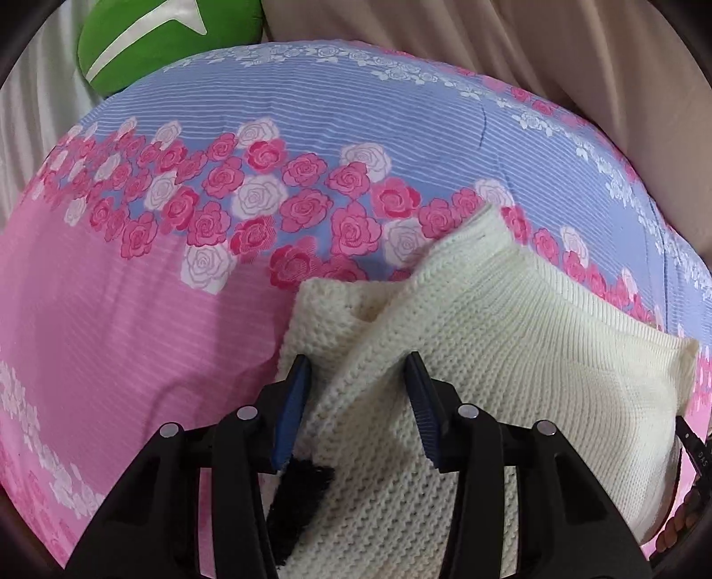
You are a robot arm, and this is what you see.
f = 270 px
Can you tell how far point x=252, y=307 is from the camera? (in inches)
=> ~5.3 in.
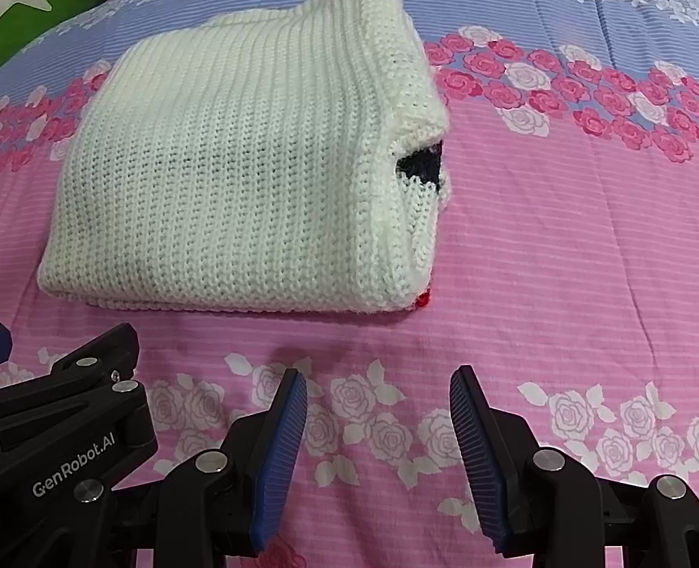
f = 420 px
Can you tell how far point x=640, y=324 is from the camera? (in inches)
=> ~7.6 in.
